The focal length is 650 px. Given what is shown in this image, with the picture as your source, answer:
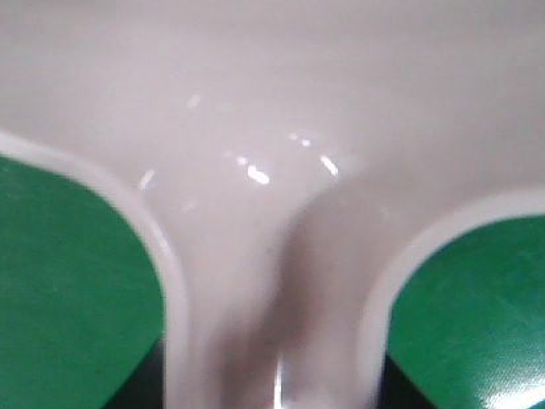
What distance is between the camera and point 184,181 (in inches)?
5.12

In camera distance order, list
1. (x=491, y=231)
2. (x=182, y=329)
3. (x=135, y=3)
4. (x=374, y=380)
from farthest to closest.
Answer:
(x=491, y=231)
(x=135, y=3)
(x=182, y=329)
(x=374, y=380)

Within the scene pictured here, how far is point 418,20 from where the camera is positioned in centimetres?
14.1

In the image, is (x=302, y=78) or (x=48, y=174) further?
(x=48, y=174)

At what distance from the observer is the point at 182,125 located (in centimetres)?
12.9

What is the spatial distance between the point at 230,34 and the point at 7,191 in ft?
0.261

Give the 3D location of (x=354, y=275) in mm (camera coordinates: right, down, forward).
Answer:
(16, 14, 126)

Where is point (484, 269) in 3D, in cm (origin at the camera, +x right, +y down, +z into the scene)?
(6.0, 1.9, 18.7)

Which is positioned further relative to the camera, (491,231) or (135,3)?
(491,231)

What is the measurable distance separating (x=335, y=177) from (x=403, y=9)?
1.72 inches

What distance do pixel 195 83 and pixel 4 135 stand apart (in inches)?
2.12

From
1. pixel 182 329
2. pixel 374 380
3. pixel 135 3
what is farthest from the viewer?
pixel 135 3

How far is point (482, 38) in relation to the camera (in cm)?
13.9

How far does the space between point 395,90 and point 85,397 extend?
18.1 centimetres

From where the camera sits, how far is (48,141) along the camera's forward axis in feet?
0.486

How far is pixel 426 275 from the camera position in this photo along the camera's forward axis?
0.189 meters

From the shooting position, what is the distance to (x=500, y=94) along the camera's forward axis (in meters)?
0.138

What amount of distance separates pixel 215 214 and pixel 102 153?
3.7 centimetres

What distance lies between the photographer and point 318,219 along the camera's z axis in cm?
11.7

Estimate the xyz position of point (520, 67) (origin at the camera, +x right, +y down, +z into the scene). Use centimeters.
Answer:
(5.1, -2.8, 13.7)

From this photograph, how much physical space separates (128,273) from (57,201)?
32 millimetres

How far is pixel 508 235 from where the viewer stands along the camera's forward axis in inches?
7.05
